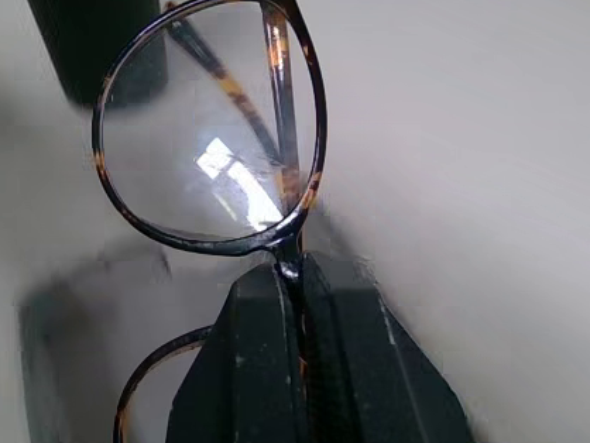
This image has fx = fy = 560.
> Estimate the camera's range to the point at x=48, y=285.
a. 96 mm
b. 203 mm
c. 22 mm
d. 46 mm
b. 203 mm
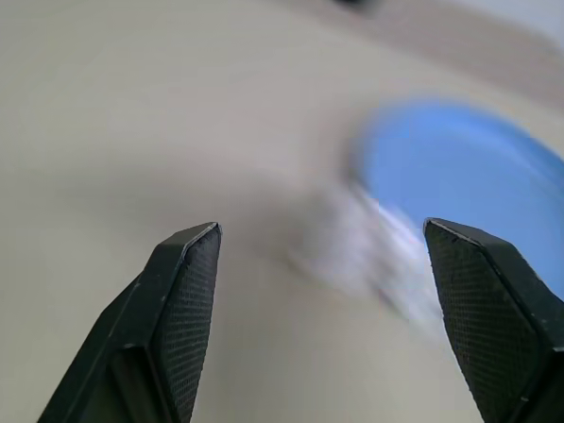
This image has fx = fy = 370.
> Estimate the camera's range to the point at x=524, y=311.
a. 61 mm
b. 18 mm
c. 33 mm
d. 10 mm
a. 61 mm
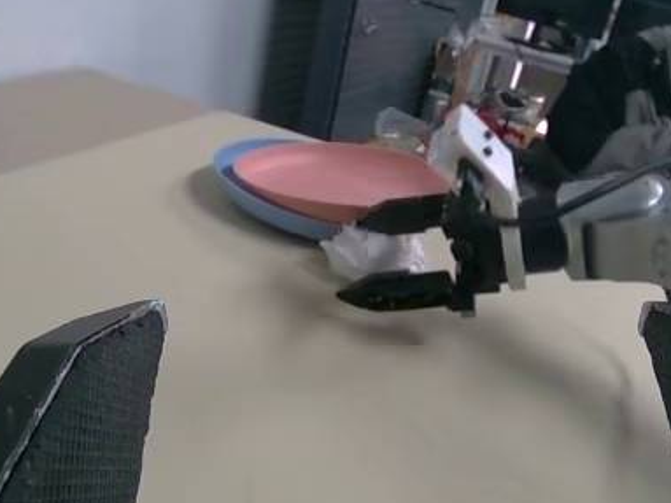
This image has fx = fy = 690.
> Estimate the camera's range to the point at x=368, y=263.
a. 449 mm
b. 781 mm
a. 449 mm
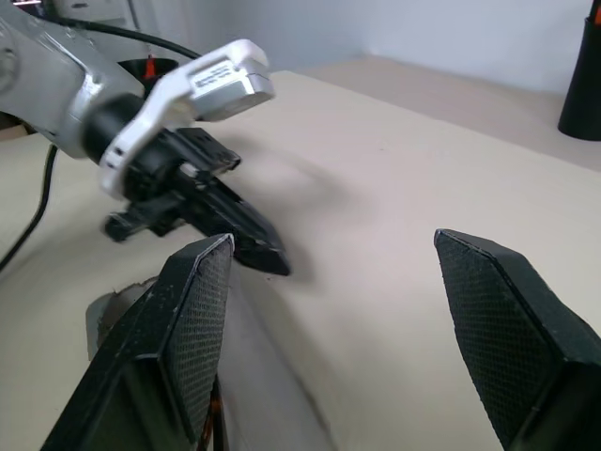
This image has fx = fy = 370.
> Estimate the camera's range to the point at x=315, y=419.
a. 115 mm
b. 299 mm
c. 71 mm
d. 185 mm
d. 185 mm
